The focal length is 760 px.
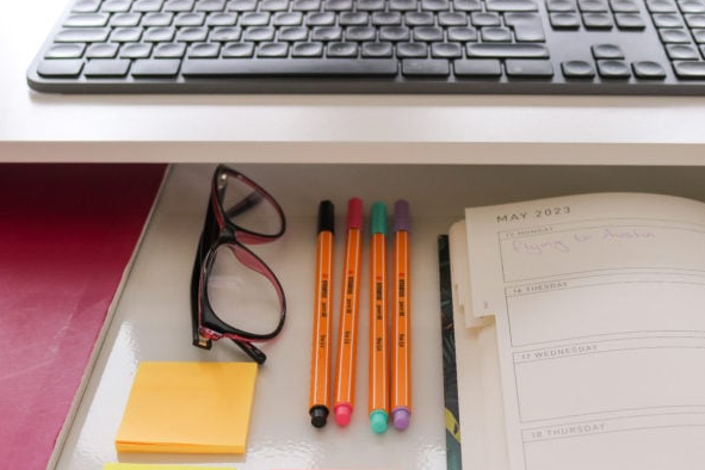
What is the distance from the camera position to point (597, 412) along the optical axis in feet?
1.54

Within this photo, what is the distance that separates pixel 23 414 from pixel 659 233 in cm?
46

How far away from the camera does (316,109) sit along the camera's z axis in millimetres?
553

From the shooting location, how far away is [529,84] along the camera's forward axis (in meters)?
0.55

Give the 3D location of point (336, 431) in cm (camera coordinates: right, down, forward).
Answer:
(-1, 13, 52)

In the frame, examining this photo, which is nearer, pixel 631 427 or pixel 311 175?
pixel 631 427

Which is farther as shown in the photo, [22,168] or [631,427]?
[22,168]

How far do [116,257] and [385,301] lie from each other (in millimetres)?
221

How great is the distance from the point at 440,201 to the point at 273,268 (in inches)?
6.6

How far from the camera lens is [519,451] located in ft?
1.52

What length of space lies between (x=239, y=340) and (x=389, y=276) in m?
0.13

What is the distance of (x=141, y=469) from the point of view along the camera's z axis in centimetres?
50

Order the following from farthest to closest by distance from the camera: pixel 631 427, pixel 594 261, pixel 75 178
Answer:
pixel 75 178
pixel 594 261
pixel 631 427

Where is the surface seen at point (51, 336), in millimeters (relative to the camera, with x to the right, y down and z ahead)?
(-215, 73, 560)

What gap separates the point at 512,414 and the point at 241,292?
0.80 feet

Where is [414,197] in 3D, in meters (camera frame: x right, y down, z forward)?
(0.06, -0.03, 0.70)

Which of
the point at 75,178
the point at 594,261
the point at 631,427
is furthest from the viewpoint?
the point at 75,178

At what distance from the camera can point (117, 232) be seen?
2.13 feet

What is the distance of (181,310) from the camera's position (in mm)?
603

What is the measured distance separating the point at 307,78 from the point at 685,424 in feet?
1.13

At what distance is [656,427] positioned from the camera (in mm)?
456

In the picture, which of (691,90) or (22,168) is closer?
(691,90)

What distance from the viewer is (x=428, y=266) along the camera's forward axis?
2.06 ft
